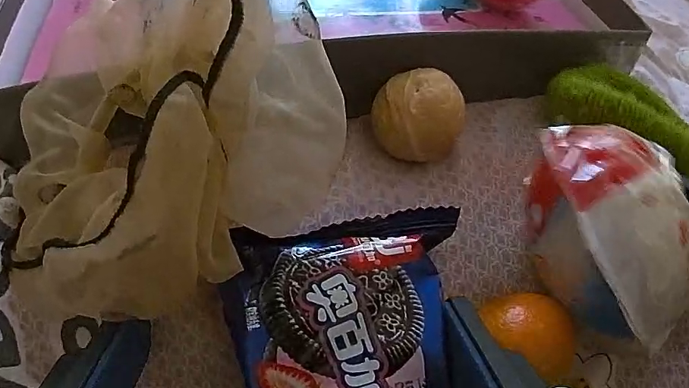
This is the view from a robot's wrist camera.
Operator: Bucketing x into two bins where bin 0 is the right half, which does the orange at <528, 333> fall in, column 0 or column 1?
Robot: column 0
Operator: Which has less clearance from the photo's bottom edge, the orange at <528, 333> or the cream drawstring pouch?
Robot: the orange
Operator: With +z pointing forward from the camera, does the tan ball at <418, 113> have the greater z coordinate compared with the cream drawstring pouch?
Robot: yes
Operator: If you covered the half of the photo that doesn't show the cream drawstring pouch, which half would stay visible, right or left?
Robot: left
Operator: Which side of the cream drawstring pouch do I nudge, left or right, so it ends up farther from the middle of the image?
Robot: right
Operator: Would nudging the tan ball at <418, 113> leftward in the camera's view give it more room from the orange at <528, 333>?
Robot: yes
